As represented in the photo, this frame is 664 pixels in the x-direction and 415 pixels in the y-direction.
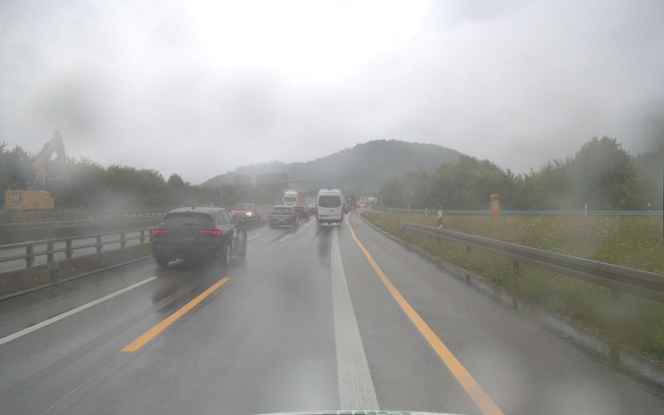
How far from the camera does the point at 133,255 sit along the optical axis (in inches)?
576

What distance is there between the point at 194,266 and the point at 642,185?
145 ft

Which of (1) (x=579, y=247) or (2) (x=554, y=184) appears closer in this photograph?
(1) (x=579, y=247)

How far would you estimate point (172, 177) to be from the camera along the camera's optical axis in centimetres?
1264

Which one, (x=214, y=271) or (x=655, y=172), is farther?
(x=655, y=172)

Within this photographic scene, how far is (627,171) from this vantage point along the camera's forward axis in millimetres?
51258

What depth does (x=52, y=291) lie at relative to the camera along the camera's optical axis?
10764 millimetres

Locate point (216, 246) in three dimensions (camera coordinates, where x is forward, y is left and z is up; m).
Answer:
(12.88, 2.78, -0.93)

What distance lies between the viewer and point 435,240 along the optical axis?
800 inches

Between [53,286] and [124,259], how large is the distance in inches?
172

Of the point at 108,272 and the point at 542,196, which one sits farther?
the point at 542,196

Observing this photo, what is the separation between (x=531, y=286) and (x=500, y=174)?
63220mm

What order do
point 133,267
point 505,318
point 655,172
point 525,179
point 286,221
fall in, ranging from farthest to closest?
point 525,179
point 655,172
point 286,221
point 133,267
point 505,318

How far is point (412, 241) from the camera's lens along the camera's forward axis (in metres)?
24.3

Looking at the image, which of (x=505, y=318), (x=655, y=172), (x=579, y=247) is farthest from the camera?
(x=655, y=172)

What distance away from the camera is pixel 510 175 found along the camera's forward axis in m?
69.6

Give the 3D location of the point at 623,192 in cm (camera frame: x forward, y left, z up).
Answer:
(5140, -2628, 103)

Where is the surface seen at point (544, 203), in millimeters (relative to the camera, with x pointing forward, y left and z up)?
(59796, -22209, 70)

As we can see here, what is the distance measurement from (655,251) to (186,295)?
1295 cm

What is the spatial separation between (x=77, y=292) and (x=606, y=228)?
19511 millimetres

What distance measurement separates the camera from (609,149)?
52515 millimetres

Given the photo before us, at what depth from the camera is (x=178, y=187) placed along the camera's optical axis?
1261cm

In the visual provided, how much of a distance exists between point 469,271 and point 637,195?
130 ft
